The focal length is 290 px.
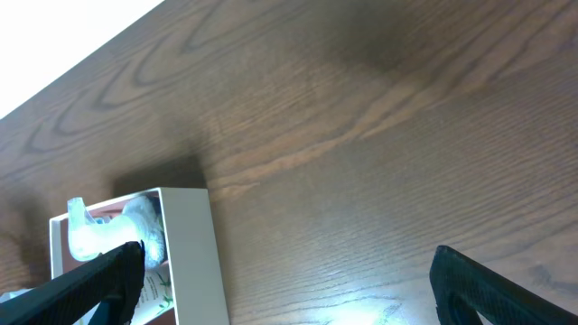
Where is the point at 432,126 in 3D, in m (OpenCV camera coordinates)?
(0.158, -0.037, 0.316)

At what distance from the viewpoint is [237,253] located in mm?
383

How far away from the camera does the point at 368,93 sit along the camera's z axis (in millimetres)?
343

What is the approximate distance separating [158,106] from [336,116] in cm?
27.9

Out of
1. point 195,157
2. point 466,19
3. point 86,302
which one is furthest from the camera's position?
point 195,157

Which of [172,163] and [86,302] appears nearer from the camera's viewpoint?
[86,302]

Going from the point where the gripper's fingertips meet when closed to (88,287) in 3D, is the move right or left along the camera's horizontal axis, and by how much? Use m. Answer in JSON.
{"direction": "left", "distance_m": 0.048}

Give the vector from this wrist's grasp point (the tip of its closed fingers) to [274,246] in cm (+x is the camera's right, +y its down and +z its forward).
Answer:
(-1.5, 7.2, 27.1)

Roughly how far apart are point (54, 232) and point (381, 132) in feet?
1.414

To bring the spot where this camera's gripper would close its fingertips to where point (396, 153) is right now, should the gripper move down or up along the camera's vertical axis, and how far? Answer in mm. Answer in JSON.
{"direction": "up", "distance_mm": 43}

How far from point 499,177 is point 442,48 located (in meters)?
0.149

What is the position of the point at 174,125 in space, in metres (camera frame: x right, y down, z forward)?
(-0.167, -0.054, 0.438)

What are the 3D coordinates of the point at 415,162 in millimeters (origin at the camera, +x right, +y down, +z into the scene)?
(141, 1, 318)

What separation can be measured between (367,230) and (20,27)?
23.09 inches

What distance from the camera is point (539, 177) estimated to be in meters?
0.278

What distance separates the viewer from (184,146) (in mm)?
428

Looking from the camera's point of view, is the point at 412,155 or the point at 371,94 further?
the point at 371,94

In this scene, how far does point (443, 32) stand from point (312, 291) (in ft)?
1.081

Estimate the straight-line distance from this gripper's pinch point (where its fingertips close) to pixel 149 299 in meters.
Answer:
0.261

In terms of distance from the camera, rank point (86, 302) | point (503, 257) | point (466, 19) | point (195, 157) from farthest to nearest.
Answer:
point (195, 157) → point (466, 19) → point (503, 257) → point (86, 302)

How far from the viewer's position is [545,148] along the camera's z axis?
0.279 m

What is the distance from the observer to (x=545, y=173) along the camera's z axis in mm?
277

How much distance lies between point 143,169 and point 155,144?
1.72 inches

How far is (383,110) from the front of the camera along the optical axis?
1.100ft

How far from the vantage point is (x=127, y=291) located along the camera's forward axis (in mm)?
87

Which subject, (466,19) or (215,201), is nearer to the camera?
(466,19)

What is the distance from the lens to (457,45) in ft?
1.031
